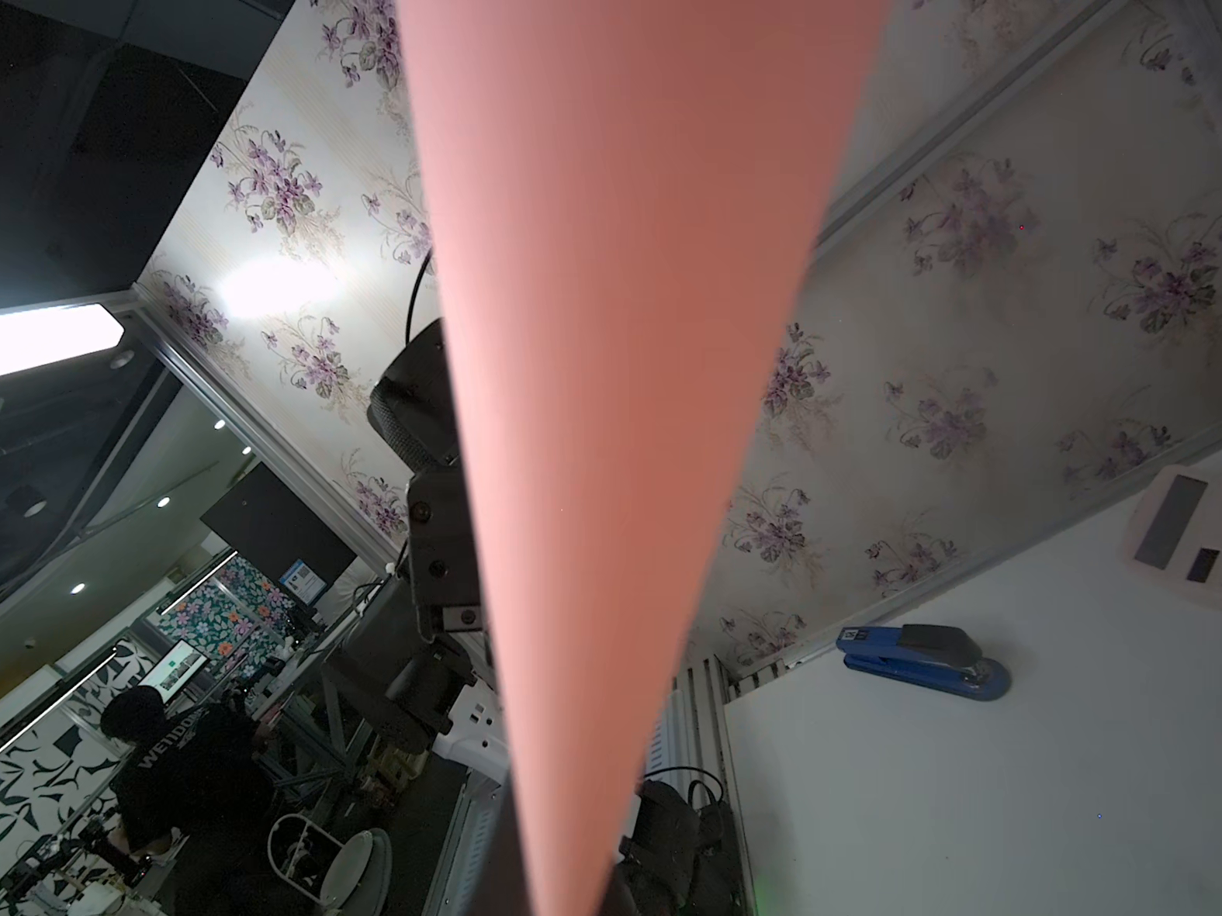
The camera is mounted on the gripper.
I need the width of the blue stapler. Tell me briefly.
About 2.5 inches, judging by the image.
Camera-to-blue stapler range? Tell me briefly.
It's 20.4 inches away.
